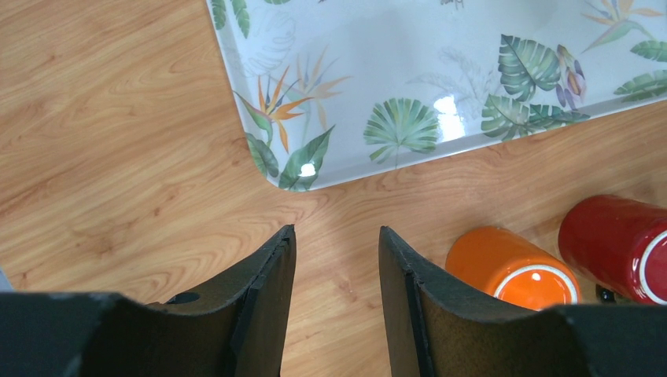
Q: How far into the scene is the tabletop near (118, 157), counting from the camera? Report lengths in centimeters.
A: 33.5cm
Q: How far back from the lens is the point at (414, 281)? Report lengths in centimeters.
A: 8.6cm
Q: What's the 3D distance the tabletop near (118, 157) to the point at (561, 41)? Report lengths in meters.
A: 0.440m
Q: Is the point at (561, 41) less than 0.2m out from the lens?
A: no
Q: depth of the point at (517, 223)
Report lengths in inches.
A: 13.7in
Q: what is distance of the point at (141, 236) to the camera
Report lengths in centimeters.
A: 34.7cm
